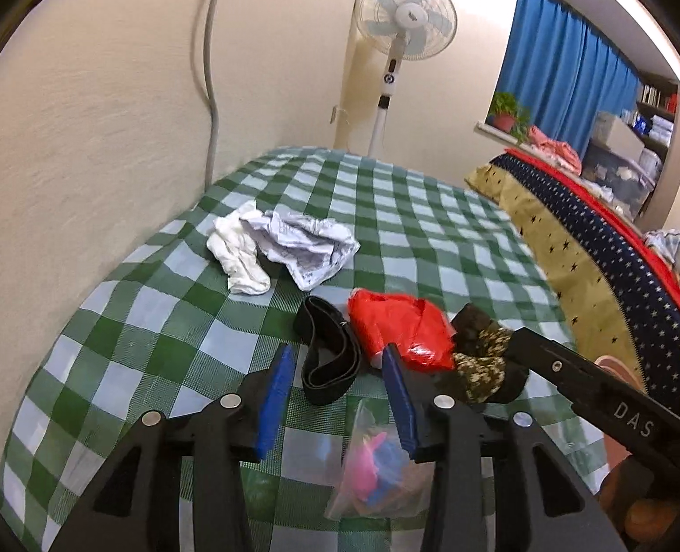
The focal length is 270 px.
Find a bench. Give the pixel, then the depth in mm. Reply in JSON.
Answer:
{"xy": [161, 312], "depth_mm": 146}

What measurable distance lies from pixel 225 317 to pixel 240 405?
0.115 meters

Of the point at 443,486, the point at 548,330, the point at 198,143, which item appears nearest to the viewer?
the point at 443,486

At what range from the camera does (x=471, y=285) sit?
26.0cm

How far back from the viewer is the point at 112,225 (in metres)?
0.166

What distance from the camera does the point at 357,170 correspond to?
45.3 centimetres

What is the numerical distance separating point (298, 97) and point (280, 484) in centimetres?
70.2

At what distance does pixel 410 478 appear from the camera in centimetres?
10.2

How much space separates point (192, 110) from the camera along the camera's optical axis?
8.70 inches

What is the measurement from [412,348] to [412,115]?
1456 millimetres

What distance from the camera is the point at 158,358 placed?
125 mm

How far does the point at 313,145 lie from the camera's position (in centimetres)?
88.8

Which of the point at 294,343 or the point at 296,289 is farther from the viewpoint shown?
the point at 296,289

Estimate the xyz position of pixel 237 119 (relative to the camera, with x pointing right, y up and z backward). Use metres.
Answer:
(-0.145, 0.223, -0.322)

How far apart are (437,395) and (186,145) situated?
1.018 feet

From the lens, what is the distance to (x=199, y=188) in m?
0.294

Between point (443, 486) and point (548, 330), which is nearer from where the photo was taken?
point (443, 486)

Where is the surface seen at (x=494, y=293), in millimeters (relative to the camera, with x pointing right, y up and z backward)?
(164, -18, -256)
